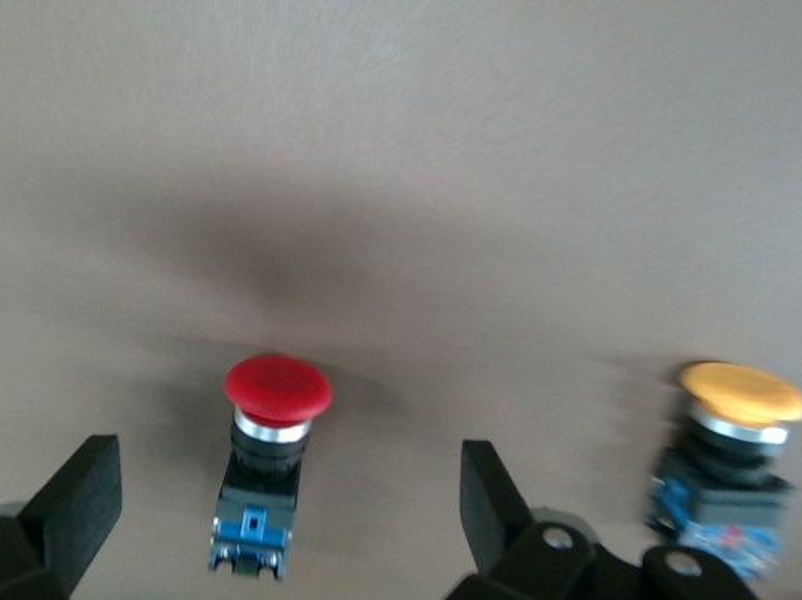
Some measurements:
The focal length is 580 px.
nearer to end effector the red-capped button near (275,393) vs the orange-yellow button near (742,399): The red-capped button.
